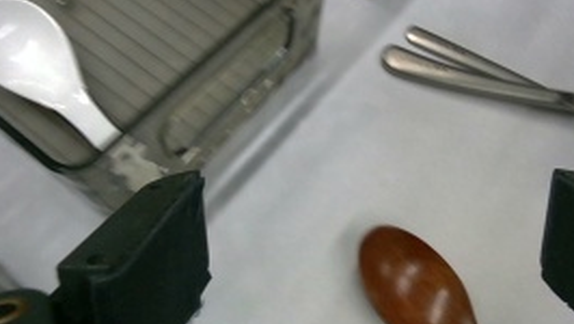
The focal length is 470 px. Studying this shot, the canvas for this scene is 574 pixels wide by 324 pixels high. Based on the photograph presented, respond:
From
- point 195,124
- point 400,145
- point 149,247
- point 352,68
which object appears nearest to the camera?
point 149,247

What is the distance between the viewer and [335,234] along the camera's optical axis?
0.759 ft

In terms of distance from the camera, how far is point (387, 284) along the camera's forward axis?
0.667ft

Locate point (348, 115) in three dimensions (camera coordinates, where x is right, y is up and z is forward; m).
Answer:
(0.035, 0.026, 0.260)

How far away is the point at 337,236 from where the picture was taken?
0.231m

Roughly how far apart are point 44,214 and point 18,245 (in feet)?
0.055

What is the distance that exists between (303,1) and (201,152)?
0.086 metres

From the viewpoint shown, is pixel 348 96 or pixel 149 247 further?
pixel 348 96

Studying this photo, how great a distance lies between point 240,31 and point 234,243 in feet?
0.327

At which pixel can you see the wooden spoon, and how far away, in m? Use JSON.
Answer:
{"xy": [428, 305], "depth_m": 0.200}

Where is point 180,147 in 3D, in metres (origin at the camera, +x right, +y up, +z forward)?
(-0.045, 0.006, 0.209)

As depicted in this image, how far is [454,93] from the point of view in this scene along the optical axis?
0.268m

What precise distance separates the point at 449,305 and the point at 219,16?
20.4 centimetres

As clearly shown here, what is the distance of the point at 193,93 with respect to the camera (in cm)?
18.7

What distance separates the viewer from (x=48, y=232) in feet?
0.752

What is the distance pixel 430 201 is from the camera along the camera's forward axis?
9.43 inches

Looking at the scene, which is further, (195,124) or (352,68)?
(352,68)

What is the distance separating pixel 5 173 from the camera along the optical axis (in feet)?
0.789
